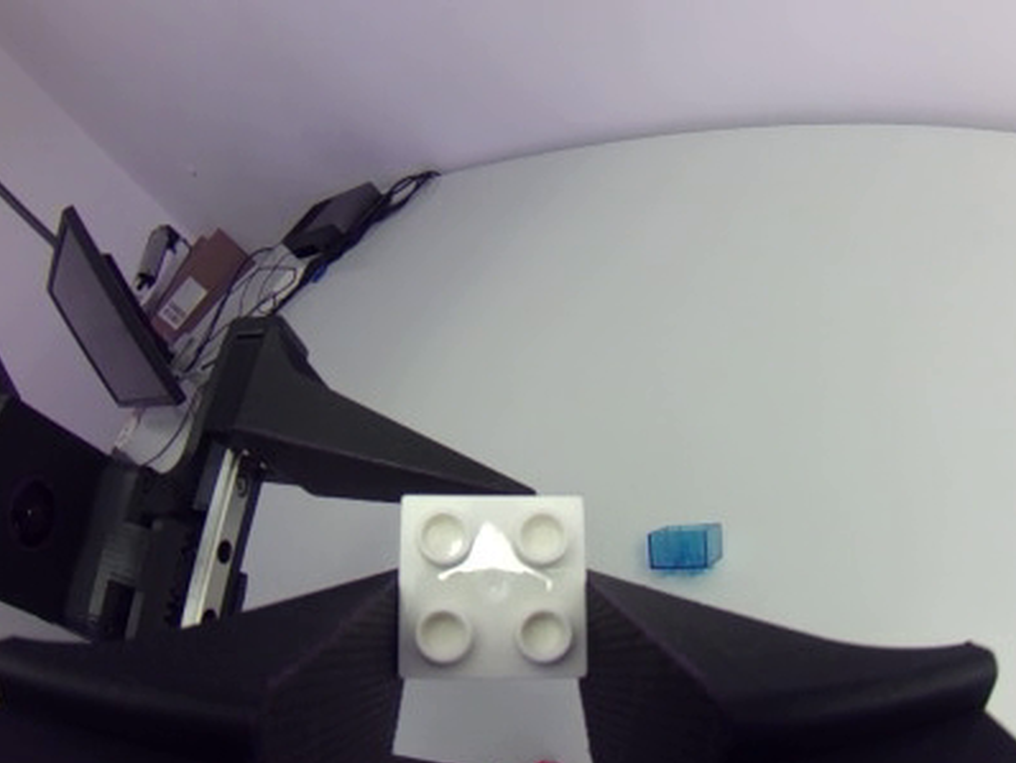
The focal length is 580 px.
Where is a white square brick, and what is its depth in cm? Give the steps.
Location: (491, 549)
Opposite edges: (492, 498), (492, 677)
Apparent span = 677 - 498 = 179 px
Real span ≈ 3.1 cm
Distance = focal length · real span / apparent span = 580 · 3.1 / 179 = 10.0 cm
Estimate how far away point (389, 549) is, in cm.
44.3
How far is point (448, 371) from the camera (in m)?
0.54
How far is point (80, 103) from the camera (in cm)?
157.6
